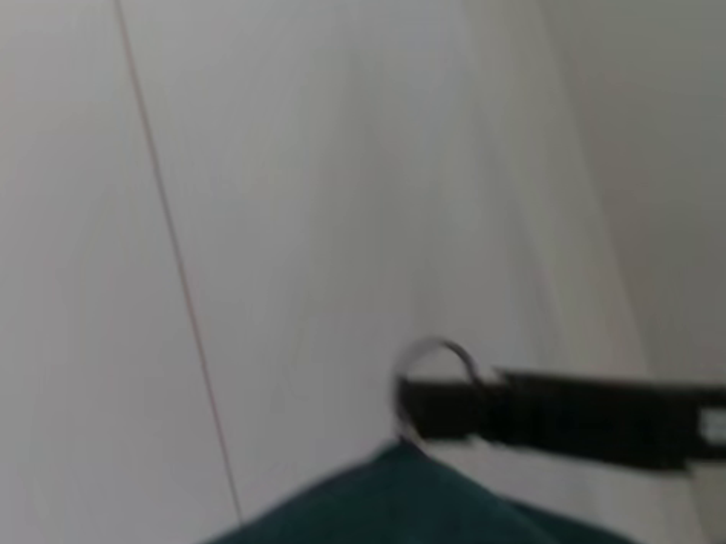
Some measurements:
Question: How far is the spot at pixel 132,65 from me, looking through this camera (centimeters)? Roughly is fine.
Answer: 73 cm or so.

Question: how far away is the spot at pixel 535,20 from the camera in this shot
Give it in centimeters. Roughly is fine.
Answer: Approximately 163 cm.

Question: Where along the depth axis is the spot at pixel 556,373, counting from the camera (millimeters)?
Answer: It's 1242 mm away.

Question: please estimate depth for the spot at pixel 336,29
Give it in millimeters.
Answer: 1019 mm, roughly.

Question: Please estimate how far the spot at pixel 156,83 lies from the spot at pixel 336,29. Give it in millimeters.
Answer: About 323 mm apart.

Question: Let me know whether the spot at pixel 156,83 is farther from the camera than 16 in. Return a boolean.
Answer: True

